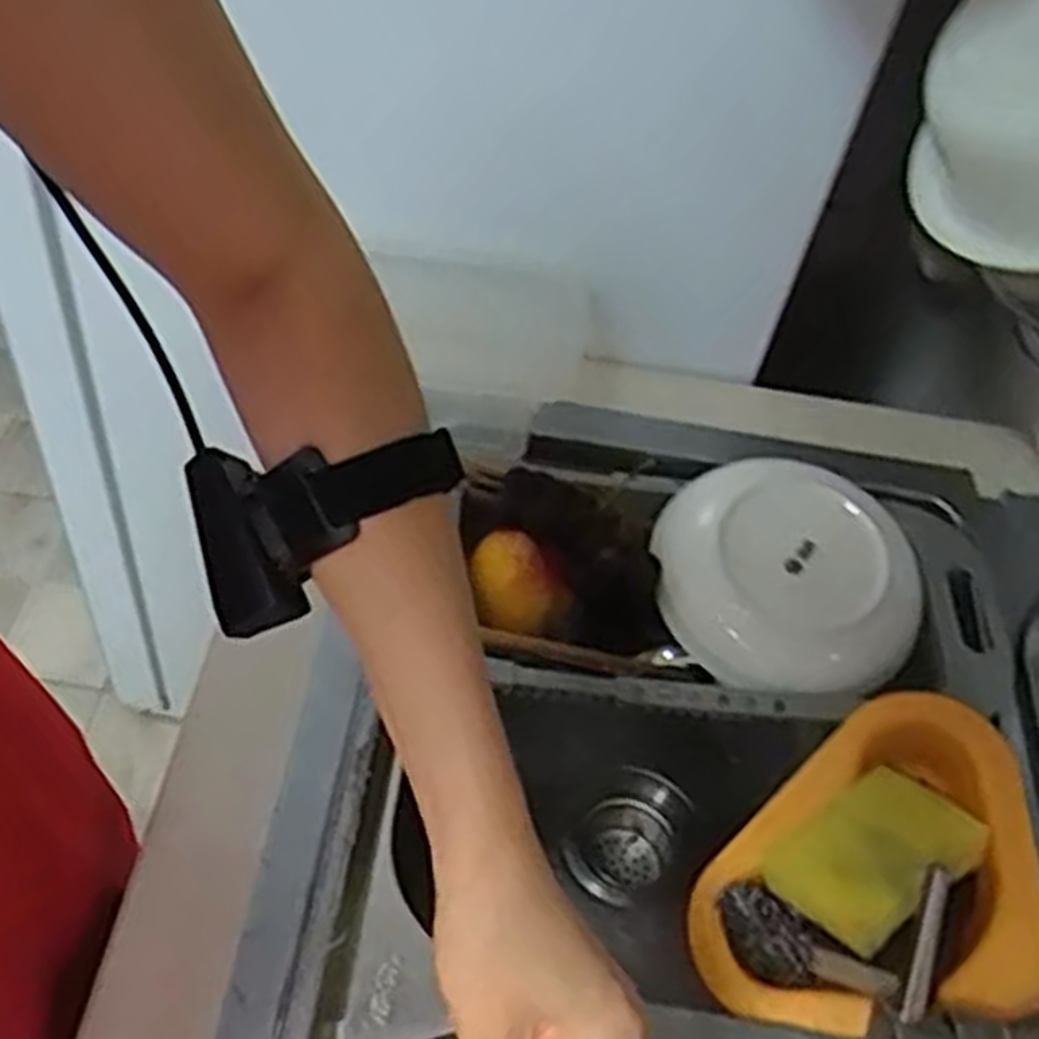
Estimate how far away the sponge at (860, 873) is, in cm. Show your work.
Endpoints: (803, 916), (944, 794)
Real size ≈ 10.9 cm
Size in the image = √((944 − 803)² + (916 − 794)²) = 186 px
Focal length ≈ 1120 px
Depth = focal length × real size ÷ size in the image = 1120 × 10.9 ÷ 186 = 65.6 cm
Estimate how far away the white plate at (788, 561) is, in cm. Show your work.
Endpoints: (657, 582), (922, 582)
Real size ≈ 19.2 cm
Size in the image = 922 − 657 = 265 px
Depth = focal length × real size ÷ size in the image = 1120 × 19.2 ÷ 265 = 81.1 cm
